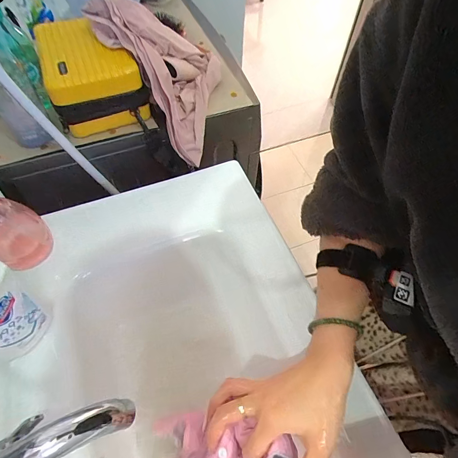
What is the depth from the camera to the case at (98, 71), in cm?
60.5
